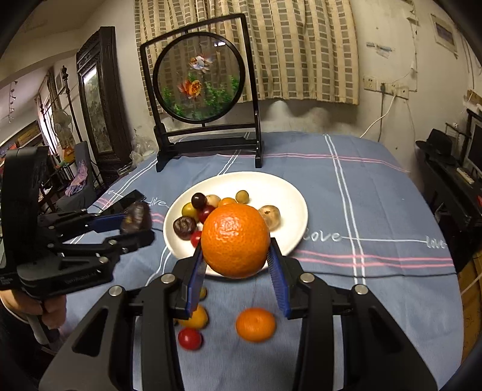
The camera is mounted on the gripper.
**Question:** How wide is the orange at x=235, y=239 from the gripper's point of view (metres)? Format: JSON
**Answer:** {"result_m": 0.038}

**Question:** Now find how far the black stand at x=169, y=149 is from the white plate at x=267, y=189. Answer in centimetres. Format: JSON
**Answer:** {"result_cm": 41.7}

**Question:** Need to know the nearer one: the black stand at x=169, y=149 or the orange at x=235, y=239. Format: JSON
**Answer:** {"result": "orange"}

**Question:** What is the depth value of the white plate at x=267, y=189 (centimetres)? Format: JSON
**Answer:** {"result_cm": 38.1}

